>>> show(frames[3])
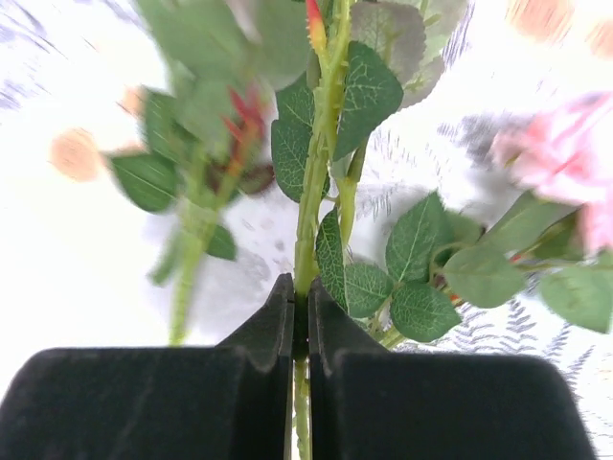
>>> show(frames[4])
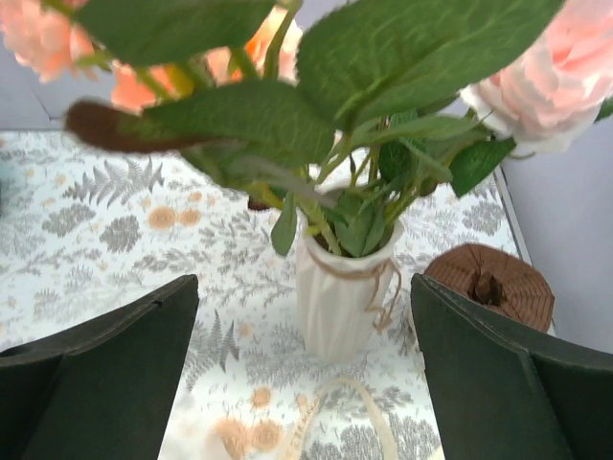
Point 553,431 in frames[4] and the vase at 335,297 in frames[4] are 0.215 m apart.
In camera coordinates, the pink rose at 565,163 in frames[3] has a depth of 0.159 m.
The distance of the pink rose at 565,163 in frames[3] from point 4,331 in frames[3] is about 0.350 m.
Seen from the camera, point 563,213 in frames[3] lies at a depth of 0.171 m.
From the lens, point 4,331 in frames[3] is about 0.259 m away.
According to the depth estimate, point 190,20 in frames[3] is 0.151 m from the camera.
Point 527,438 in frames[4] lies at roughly 0.071 m from the camera.
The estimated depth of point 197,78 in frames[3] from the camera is 0.168 m.
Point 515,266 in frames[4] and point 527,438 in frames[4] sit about 0.341 m from each other.
